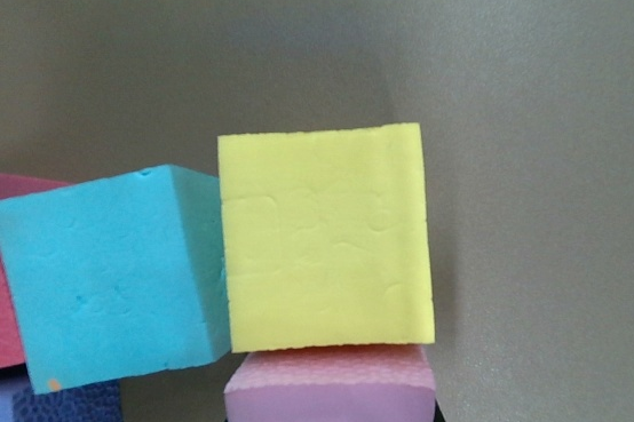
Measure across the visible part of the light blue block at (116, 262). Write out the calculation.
Real span: about 5.9 cm
Edge pixels: (102, 179), (137, 375)
Apparent span = sqrt((137 - 102)^2 + (375 - 179)^2) = 199 px
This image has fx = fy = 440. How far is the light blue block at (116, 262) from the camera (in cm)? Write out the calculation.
Distance from the camera = focal length * real span / apparent span = 440 * 5.9 / 199 = 13.0 cm
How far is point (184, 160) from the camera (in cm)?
19.0
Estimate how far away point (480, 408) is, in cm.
18.6
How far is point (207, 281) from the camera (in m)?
0.14
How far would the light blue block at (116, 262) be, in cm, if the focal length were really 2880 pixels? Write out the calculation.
Distance from the camera = focal length * real span / apparent span = 2880 * 5.9 / 199 = 85.4 cm
